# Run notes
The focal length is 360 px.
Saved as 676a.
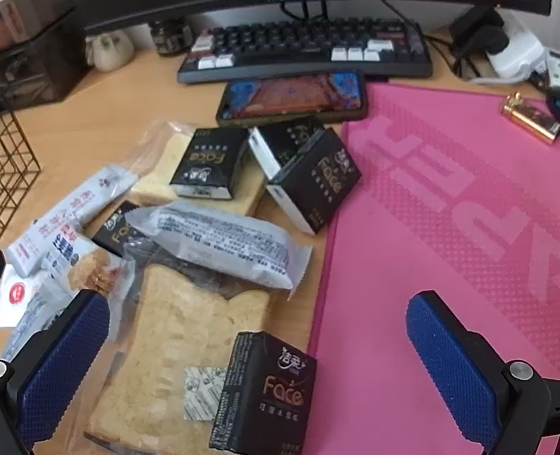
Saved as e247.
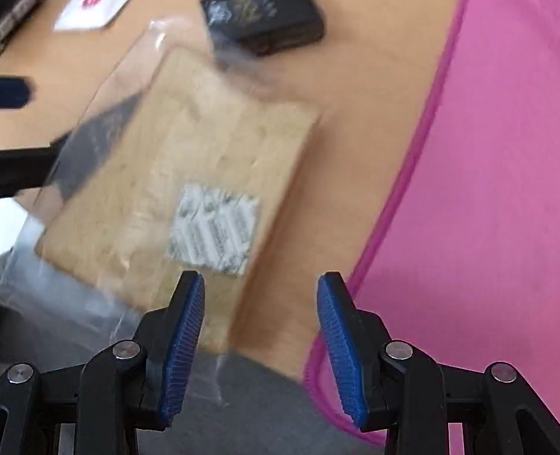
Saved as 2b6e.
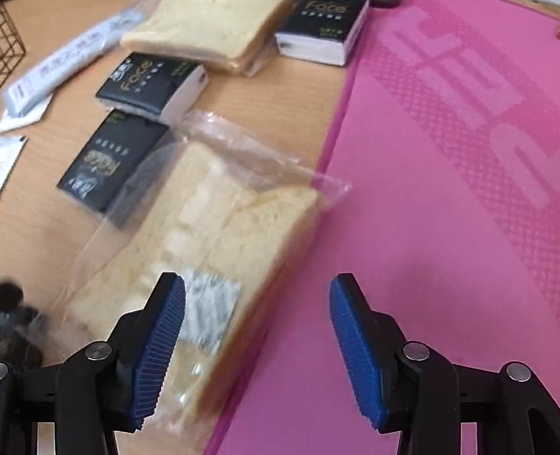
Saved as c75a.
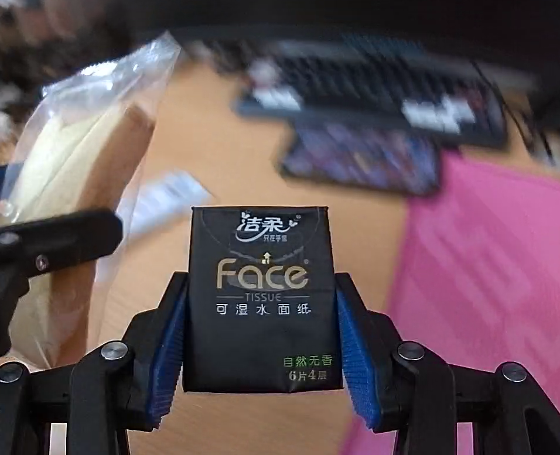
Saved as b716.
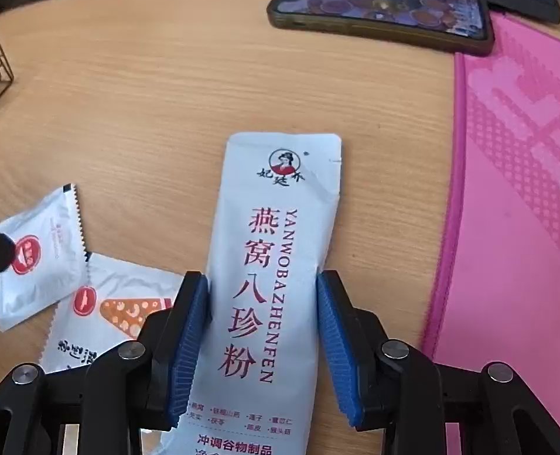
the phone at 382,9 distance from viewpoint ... 7.7 inches
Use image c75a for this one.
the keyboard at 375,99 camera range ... 14.2 inches
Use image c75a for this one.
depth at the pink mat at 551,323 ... 8.2 inches
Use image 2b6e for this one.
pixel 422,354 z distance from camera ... 3.1 inches
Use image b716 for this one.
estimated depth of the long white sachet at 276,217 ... 5.4 inches
